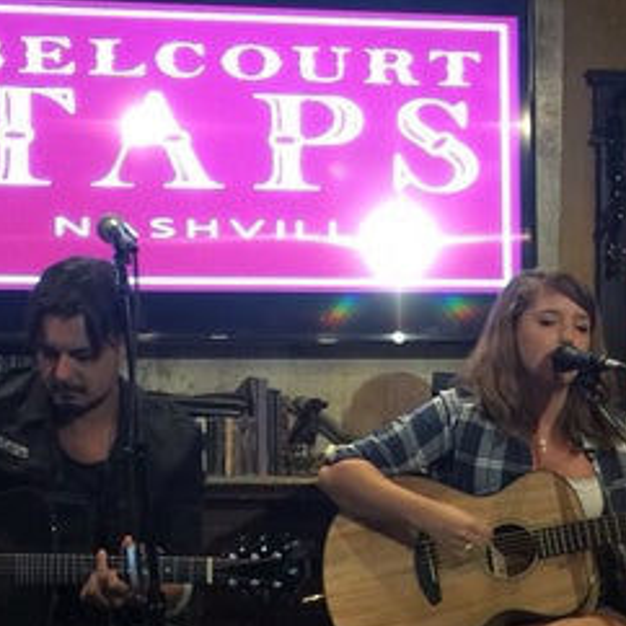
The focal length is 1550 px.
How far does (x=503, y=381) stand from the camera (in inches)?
117

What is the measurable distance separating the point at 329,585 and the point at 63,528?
20.0 inches

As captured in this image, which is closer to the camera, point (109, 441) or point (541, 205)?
point (109, 441)

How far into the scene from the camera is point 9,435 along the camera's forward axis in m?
2.93

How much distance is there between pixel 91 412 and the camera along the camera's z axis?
2981 millimetres

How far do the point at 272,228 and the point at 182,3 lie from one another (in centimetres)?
56

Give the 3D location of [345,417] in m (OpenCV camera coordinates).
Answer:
(0.08, 0.26, 3.79)

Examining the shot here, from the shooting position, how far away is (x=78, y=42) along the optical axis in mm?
3723

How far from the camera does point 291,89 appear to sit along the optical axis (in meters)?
3.80

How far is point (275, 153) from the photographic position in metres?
3.78

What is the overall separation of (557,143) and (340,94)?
549 mm

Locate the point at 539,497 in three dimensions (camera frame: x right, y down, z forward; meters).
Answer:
(0.42, 0.34, 2.82)

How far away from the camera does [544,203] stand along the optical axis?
3853 millimetres

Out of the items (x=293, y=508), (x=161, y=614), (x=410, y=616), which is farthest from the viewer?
(x=293, y=508)

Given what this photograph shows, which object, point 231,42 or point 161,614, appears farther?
point 231,42

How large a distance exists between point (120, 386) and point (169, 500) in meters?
0.25

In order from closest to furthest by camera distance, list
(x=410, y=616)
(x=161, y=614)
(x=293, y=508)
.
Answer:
(x=161, y=614)
(x=410, y=616)
(x=293, y=508)

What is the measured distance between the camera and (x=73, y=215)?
3.71 metres

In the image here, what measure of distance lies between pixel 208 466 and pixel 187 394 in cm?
24

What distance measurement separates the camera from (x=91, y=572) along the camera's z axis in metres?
2.82

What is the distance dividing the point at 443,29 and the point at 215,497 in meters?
1.29

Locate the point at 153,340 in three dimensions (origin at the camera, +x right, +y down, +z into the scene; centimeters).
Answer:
(-38, 7, 371)
